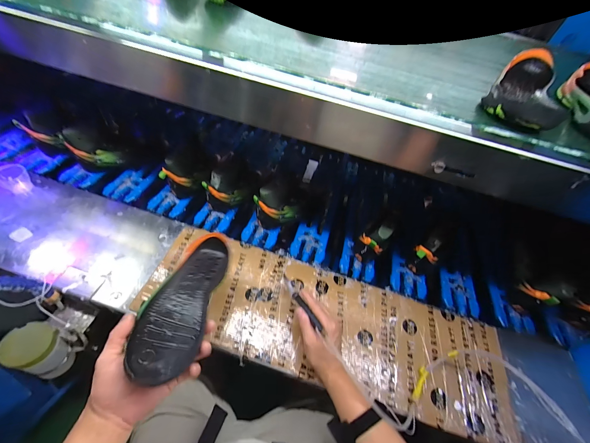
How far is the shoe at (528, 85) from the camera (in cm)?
45.0
